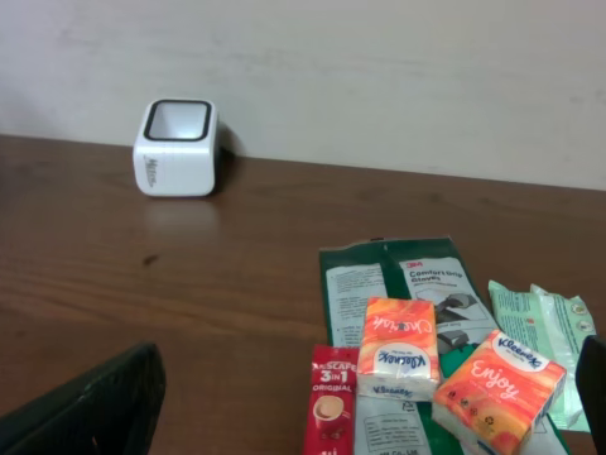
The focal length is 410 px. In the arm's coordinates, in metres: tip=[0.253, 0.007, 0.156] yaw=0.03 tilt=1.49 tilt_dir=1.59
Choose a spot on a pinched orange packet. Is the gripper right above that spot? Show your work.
Pinched orange packet: pixel (495, 397)
Spot straight below the gripper: below the picture
Offset right in the picture ≈ 0.085 m
Offset up in the picture ≈ 0.093 m
Picture right, in the arm's axes = (cos(yaw), sin(yaw)) = (cos(0.03), sin(0.03)) = (1.000, 0.030)
Picture up, in the arm's axes = (-sin(yaw), cos(yaw)) = (-0.030, 1.000)
Move = offset right * picture right + offset up * picture up = 0.085 * (1.000, 0.030) + 0.093 * (-0.030, 1.000) = (0.082, 0.096) m
Goal = tip + move = (0.253, 0.007) + (0.082, 0.096) = (0.335, 0.103) m
Length of the move = sqrt(0.082^2 + 0.096^2) = 0.126 m
Lined up (within 0.02 m)? 0.126 >= 0.02, so no
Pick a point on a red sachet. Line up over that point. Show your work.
Red sachet: pixel (332, 403)
Spot straight below the gripper: below the picture
Offset right in the picture ≈ -0.010 m
Offset up in the picture ≈ 0.102 m
Picture right, in the arm's axes = (cos(yaw), sin(yaw)) = (cos(0.03), sin(0.03)) = (1.000, 0.030)
Picture up, in the arm's axes = (-sin(yaw), cos(yaw)) = (-0.030, 1.000)
Move = offset right * picture right + offset up * picture up = -0.010 * (1.000, 0.030) + 0.102 * (-0.030, 1.000) = (-0.013, 0.102) m
Goal = tip + move = (0.253, 0.007) + (-0.013, 0.102) = (0.240, 0.109) m
Length of the move = sqrt((-0.013)^2 + 0.102^2) = 0.103 m
Lined up before moving (within 0.02 m)? 0.103 >= 0.02, so no
